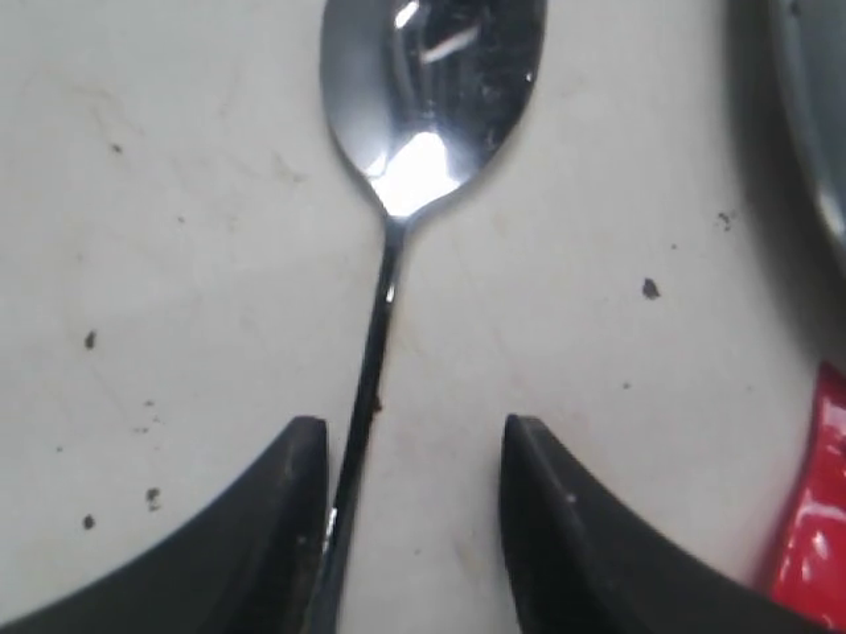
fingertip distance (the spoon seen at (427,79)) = 69 millimetres
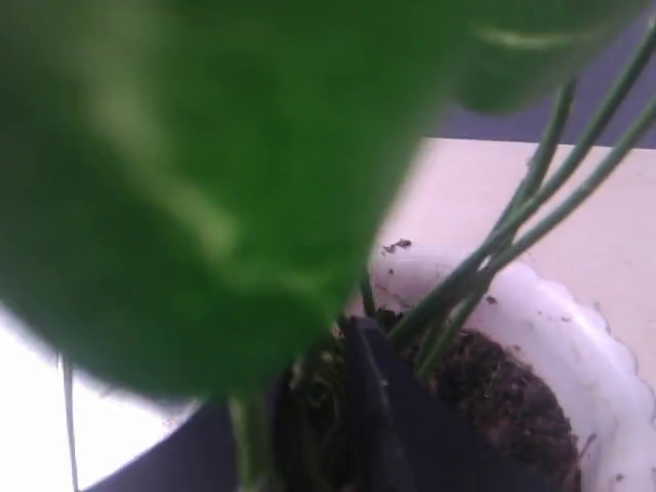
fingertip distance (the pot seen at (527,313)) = 82 millimetres
